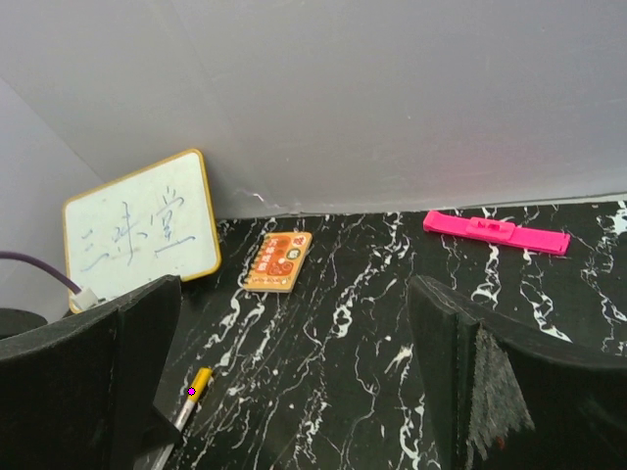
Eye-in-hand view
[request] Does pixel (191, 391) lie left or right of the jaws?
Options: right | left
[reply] left
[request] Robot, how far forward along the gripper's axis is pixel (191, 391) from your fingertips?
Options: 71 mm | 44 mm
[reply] 71 mm
